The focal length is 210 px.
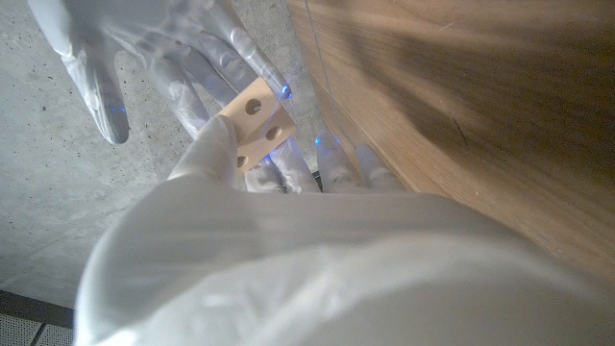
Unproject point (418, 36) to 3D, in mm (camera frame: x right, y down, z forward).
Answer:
(88, -100, 162)

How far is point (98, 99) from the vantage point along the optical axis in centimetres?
17.0

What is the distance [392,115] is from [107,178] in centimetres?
90.7

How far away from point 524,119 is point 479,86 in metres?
0.030

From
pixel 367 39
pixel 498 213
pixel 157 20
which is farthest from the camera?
pixel 367 39

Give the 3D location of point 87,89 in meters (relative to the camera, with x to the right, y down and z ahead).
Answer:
(-0.170, -0.065, 0.169)

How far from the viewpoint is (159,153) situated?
72.4 cm

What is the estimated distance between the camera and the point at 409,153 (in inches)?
9.96

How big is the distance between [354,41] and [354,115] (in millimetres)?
143

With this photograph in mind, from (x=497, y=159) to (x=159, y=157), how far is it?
85.9cm

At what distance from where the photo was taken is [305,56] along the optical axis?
0.619 metres

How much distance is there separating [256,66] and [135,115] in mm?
637

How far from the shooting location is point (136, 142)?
0.685 m

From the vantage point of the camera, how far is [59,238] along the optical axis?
2.666 feet

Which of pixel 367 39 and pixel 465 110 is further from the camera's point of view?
pixel 367 39

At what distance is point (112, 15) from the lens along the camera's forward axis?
0.169 metres

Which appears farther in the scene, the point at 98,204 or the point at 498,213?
the point at 98,204

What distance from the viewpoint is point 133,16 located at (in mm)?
173

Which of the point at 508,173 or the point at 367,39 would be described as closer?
the point at 508,173

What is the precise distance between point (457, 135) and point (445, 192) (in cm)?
6.9

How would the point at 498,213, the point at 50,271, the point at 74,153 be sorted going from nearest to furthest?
1. the point at 498,213
2. the point at 74,153
3. the point at 50,271

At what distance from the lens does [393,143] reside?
286 millimetres

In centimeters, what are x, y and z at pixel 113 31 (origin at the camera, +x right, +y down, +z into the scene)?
(-15.2, -10.9, 17.3)
